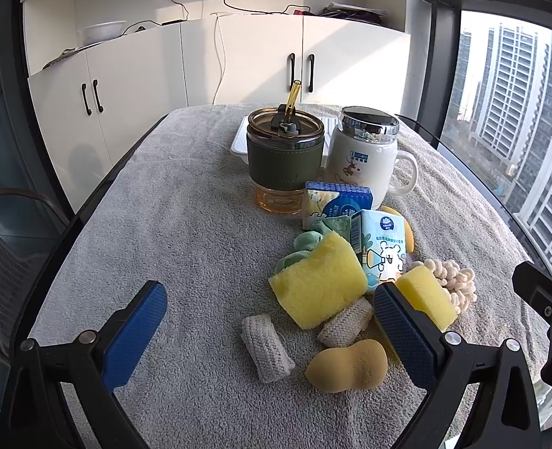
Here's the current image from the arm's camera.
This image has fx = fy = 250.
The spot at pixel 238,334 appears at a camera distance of 198 mm.
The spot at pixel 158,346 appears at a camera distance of 182 mm.
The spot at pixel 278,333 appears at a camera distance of 200 mm.
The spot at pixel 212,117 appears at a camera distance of 591 mm.
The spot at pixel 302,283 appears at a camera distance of 176 mm.
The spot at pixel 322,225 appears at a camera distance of 245 mm.
